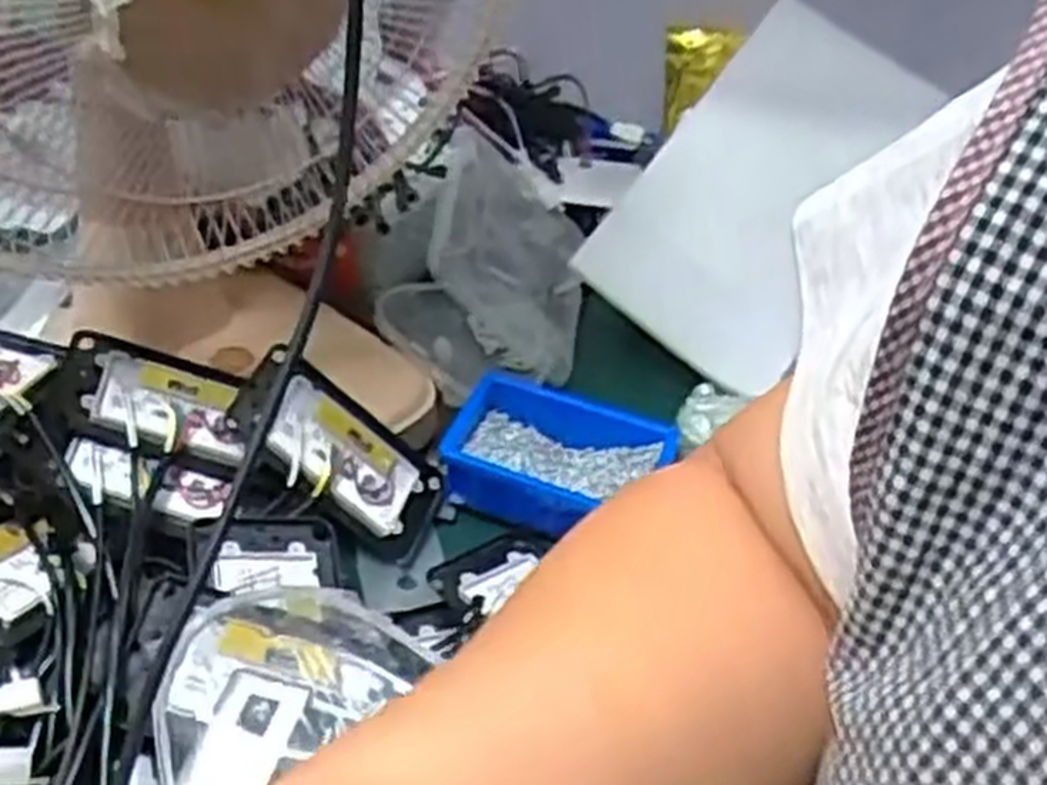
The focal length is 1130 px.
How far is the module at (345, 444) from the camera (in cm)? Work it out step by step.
Edge pixels: (238, 391), (407, 533)
Actual size ≈ 15.2 cm
Size in pixels = √((407 − 238)² + (533 − 391)²) = 221 px
Distance from the camera = focal length × actual size ÷ size in pixels = 1130 × 15.2 ÷ 221 = 77.7 cm
